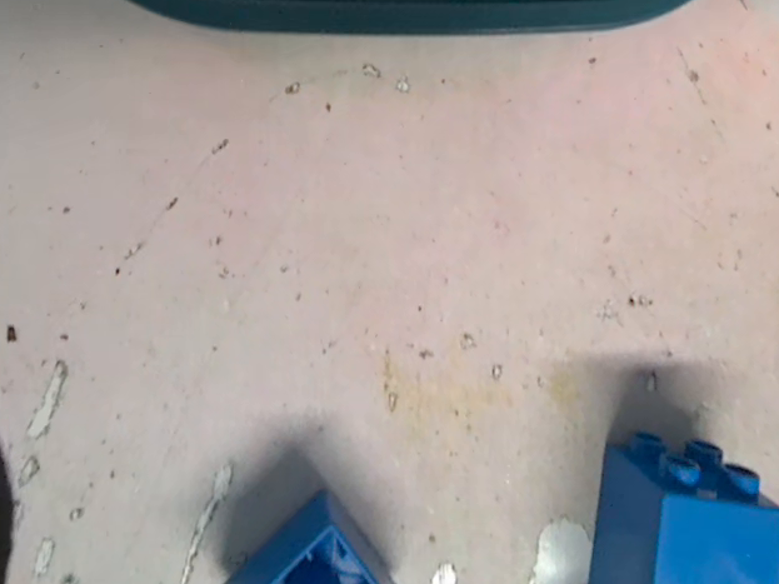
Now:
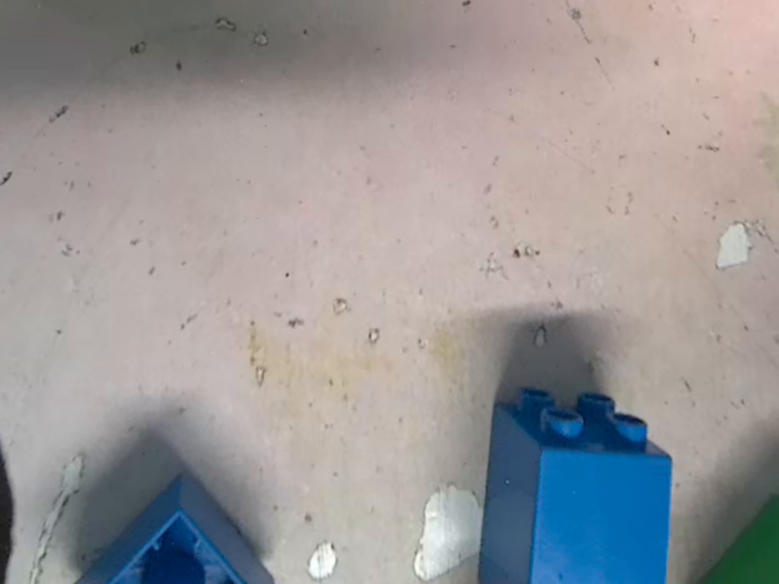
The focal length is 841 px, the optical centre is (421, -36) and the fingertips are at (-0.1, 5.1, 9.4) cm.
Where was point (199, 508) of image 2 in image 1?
[341, 522]
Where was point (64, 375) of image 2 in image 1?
[218, 389]
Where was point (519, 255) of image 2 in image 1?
[633, 304]
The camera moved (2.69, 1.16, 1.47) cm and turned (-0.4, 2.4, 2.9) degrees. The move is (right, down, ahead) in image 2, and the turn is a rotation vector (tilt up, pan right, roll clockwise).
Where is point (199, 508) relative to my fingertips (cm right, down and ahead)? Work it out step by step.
In image 1: (341, 522)
Lens distortion: small
With the camera's turn undone = (341, 522) rotated by (0.4, -2.4, -2.9) degrees = (334, 520)
Disparity in x = 334 - 199 = 135 px
Pixels from centre = 334 - 421 = -87 px
Depth = (focal length * move right - pixels from centre * move ahead) / disparity = (841 * 2.69 - (-87) * 1.47) / 135 = (2262.29 - (-127.89)) / 135 = 2390.18 / 135 = 17.7 cm
Right of the camera ~ -4.6 cm
Down from the camera ~ 10.6 cm
From the fingertips = (right, down, depth) - fingertips = (-4.6, 10.6, 17.7) - (-0.1, 5.1, 9.4) = (-4.5, 5.5, 8.3) cm
Is that point where the fingertips would close? no
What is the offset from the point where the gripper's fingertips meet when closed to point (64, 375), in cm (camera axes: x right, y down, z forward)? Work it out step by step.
In image 1: (218, 389)
Lens distortion: small
With the camera's turn undone = (218, 389) rotated by (0.4, -2.4, -2.9) degrees = (203, 397)
Disparity in x = 203 - 64 = 139 px
Pixels from centre = 203 - 421 = -218 px
Depth = (focal length * move right - pixels from centre * move ahead) / disparity = (841 * 2.69 - (-218) * 1.47) / 139 = (2262.29 - (-320.46)) / 139 = 2582.75 / 139 = 18.6 cm
Right of the camera ~ -7.9 cm
Down from the camera ~ 8.4 cm
From the fingertips = (right, down, depth) - fingertips = (-7.9, 8.4, 18.6) - (-0.1, 5.1, 9.4) = (-7.8, 3.3, 9.2) cm
Is that point where the fingertips would close? no
